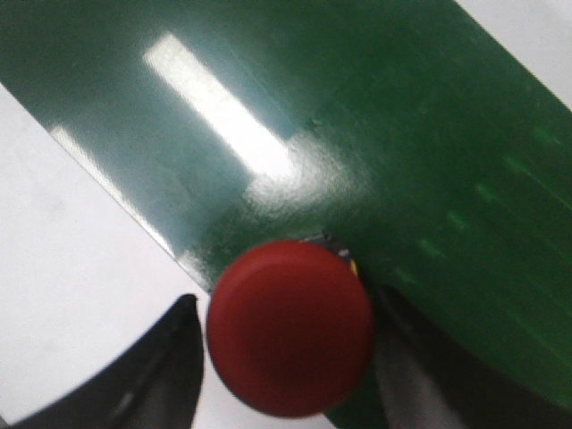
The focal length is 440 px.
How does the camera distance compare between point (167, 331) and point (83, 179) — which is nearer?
point (167, 331)

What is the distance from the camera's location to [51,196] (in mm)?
251

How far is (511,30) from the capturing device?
0.771 feet

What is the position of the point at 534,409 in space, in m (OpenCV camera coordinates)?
(0.036, 0.029, 0.063)

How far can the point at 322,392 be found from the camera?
109 millimetres

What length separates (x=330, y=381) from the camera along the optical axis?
0.109 m

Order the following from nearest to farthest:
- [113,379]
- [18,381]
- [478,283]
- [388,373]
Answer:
[113,379], [388,373], [478,283], [18,381]

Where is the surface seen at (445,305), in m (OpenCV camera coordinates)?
(0.062, 0.038, 0.168)

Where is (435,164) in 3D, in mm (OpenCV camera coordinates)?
(58, -15, 169)

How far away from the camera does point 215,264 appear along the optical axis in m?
0.174

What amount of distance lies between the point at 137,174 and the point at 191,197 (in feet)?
0.078

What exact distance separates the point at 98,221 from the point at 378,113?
6.60 inches

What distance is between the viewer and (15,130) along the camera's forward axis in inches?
9.98

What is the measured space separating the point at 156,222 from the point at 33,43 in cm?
8.9

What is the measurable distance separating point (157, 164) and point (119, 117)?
25 millimetres

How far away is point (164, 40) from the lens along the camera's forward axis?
6.94 inches

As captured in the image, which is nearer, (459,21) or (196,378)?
(196,378)

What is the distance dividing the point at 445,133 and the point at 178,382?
0.131m

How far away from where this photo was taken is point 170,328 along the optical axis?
9.2 cm

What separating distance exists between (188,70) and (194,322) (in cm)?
11.0

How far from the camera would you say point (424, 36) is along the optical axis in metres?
0.169

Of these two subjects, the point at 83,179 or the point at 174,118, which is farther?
the point at 83,179

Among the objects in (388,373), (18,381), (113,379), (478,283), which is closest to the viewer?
(113,379)
